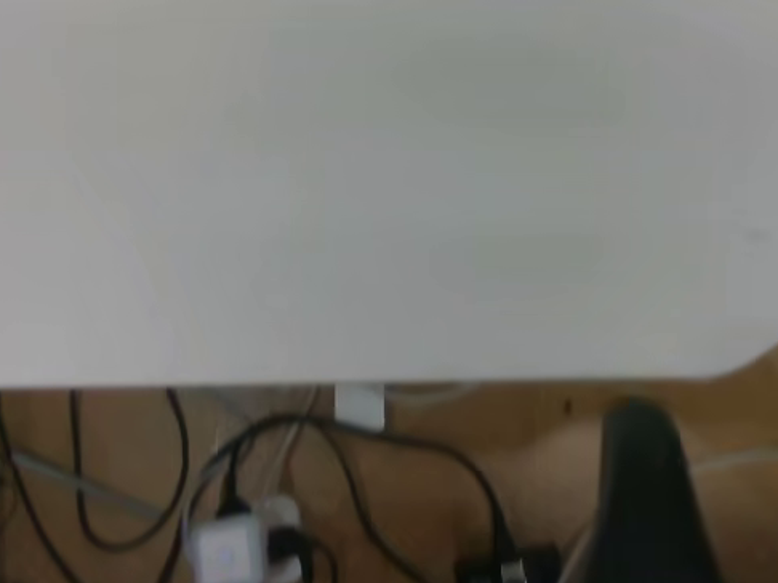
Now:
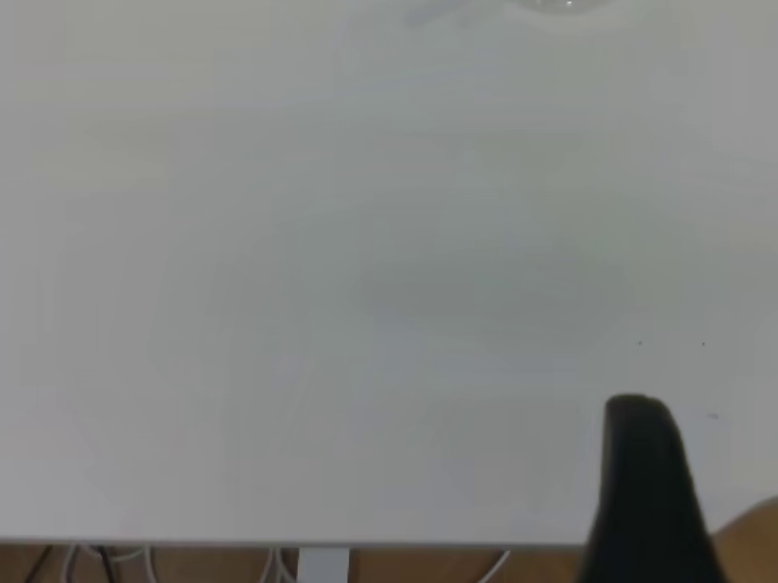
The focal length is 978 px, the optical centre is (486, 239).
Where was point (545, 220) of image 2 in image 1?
[575, 31]
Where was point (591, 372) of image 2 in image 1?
[627, 199]
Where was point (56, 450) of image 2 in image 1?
[80, 296]
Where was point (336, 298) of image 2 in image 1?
[353, 128]
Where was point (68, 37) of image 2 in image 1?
out of view
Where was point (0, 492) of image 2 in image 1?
[29, 339]
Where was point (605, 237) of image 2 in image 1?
[643, 49]
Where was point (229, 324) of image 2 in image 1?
[242, 159]
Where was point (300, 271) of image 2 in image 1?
[312, 99]
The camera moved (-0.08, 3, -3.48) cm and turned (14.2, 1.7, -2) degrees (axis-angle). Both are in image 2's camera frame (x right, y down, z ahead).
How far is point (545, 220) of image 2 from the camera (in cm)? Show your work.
Match in image 1: (575, 31)
Lens distortion: small
Corrected for the turn = (575, 31) rotated by (-14.2, -1.7, 2) degrees = (547, 279)
Shift in y = 279 - 220 = 59 px
Pixels from centre = 279 - 239 = 40 px
Depth = (focal length × move down - pixels from centre × move ahead) / shift = (978 × 3 - 40 × (-3.48)) / 59 = (2934 - (-139.2)) / 59 = 3073.2 / 59 = 52.1 cm
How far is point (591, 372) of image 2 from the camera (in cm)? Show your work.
Match in image 1: (627, 199)
Lens distortion: small
Corrected for the turn = (627, 199) rotated by (-14.2, -1.7, 2) degrees = (597, 449)
Shift in y = 449 - 372 = 77 px
Pixels from centre = 449 - 239 = 210 px
Depth = (focal length × move down - pixels from centre × move ahead) / shift = (978 × 3 - 210 × (-3.48)) / 77 = (2934 - (-730.8)) / 77 = 3664.8 / 77 = 47.6 cm
